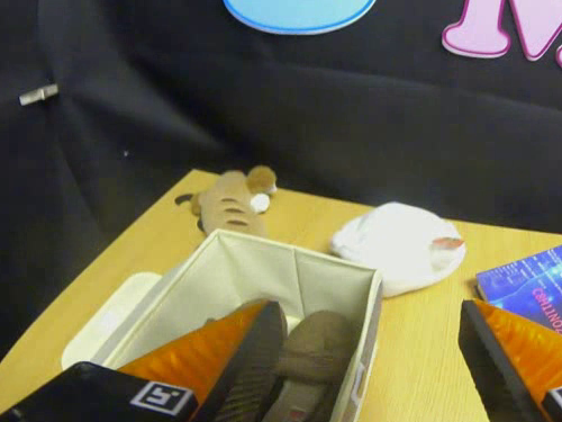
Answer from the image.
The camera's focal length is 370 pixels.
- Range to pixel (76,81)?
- 0.783 meters, roughly.
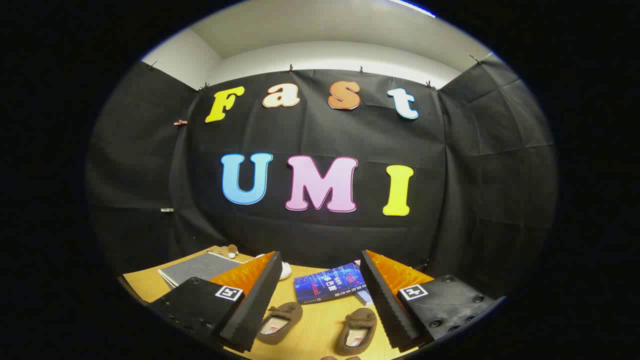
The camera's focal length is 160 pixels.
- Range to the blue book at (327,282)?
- 0.519 meters, roughly.
